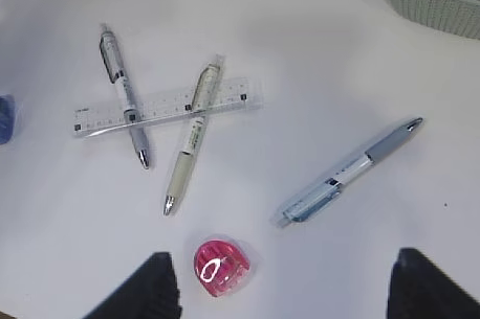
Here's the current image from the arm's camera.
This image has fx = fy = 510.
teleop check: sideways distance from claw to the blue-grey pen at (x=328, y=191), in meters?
0.044 m right

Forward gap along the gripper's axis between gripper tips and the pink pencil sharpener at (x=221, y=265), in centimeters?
About 23.2 cm

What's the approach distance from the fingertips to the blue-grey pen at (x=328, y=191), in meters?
About 0.264 m

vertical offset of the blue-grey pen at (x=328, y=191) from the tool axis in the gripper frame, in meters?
0.124 m down

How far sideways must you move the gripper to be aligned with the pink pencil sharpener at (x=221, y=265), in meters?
0.042 m left

